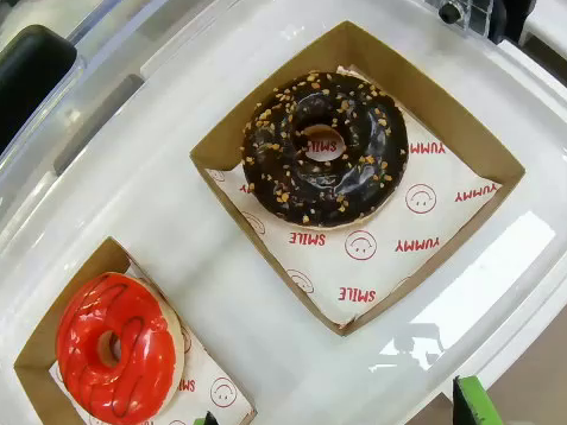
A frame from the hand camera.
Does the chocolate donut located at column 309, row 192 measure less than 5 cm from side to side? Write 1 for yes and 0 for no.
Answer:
0
